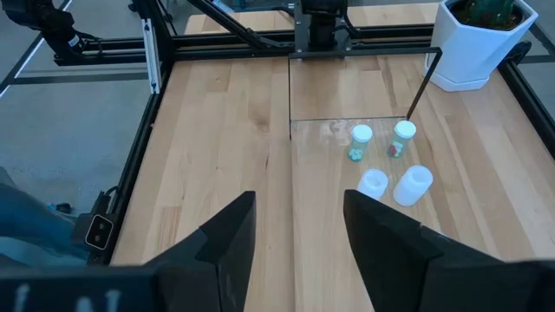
Prompt: Which way should the end effector shift to line up with the stray bottle at (405,128), left or right?
Response: It's right for the stray bottle at (405,128).

Prompt: How far does the hand have to reach forward to get level with the stray bottle at (405,128)?
Response: 283 mm along the approach axis.

